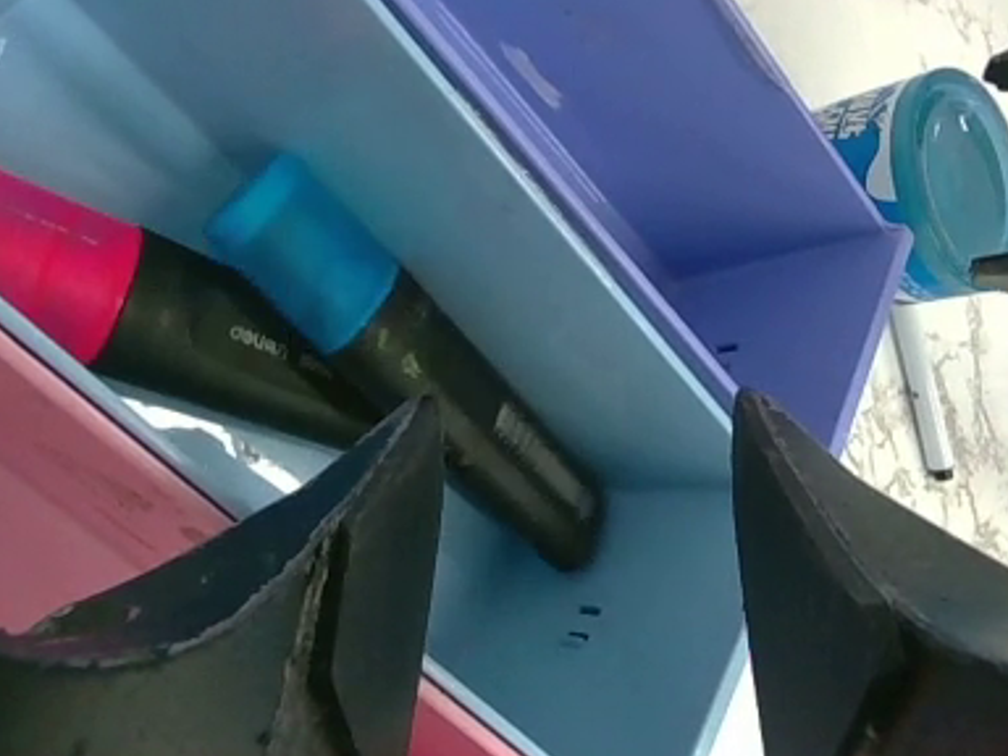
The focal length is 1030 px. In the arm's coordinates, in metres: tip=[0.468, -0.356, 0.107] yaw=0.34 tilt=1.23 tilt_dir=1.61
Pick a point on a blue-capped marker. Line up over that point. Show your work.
Blue-capped marker: pixel (284, 232)
Going straight down, the gripper lands at: (314, 458)
Gap right in the picture ≈ -0.021 m
Gap up in the picture ≈ 0.039 m
Picture right, in the arm's axes = (cos(yaw), sin(yaw)) = (cos(0.34), sin(0.34)) = (0.943, 0.333)
Picture up, in the arm's axes = (-sin(yaw), cos(yaw)) = (-0.333, 0.943)
Move = gap right · picture right + gap up · picture up = -0.021 · (0.943, 0.333) + 0.039 · (-0.333, 0.943) = (-0.033, 0.030) m
New position = tip + move = (0.468, -0.356) + (-0.033, 0.030) = (0.435, -0.326) m
Distance to move = √((-0.033)² + 0.030²) = 0.045 m
Lined up already (within 0.02 m)? 0.045 ≥ 0.02, so no
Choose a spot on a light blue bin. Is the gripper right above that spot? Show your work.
Light blue bin: pixel (140, 24)
Going straight down, the gripper lands at: (314, 458)
Gap right in the picture ≈ -0.049 m
Gap up in the picture ≈ 0.076 m
Picture right, in the arm's axes = (cos(yaw), sin(yaw)) = (cos(0.34), sin(0.34)) = (0.943, 0.333)
Picture up, in the arm's axes = (-sin(yaw), cos(yaw)) = (-0.333, 0.943)
Move = gap right · picture right + gap up · picture up = -0.049 · (0.943, 0.333) + 0.076 · (-0.333, 0.943) = (-0.072, 0.055) m
New position = tip + move = (0.468, -0.356) + (-0.072, 0.055) = (0.396, -0.301) m
Distance to move = √((-0.072)² + 0.055²) = 0.091 m
Lined up (within 0.02 m)? 0.091 ≥ 0.02, so no
